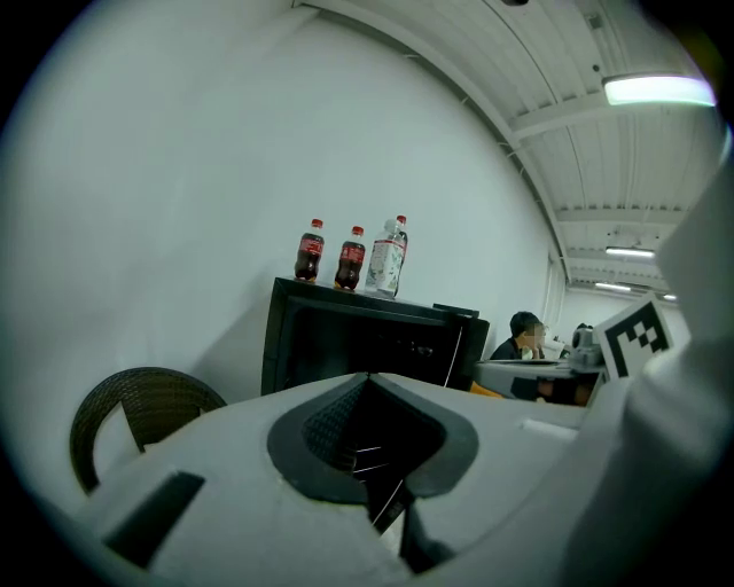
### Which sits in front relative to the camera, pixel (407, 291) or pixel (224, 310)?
Pixel (224, 310)

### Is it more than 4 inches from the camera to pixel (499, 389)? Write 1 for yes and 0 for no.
1

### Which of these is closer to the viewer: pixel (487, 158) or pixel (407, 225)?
Pixel (407, 225)

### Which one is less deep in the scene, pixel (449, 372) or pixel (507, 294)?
Pixel (449, 372)

